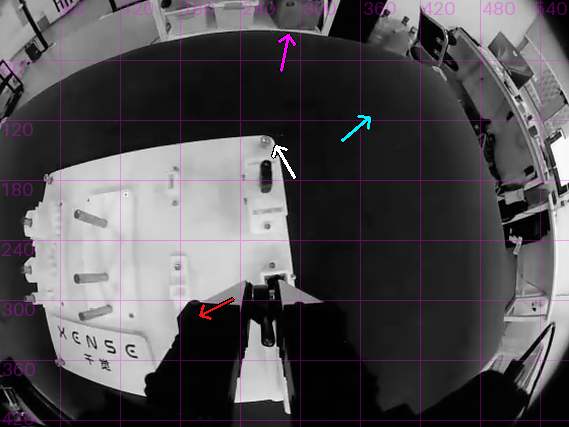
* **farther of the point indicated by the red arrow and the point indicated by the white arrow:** point indicated by the white arrow
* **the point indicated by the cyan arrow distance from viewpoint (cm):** 23
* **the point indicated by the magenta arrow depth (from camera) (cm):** 26
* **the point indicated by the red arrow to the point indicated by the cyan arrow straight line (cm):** 27
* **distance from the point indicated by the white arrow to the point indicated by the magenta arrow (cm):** 23
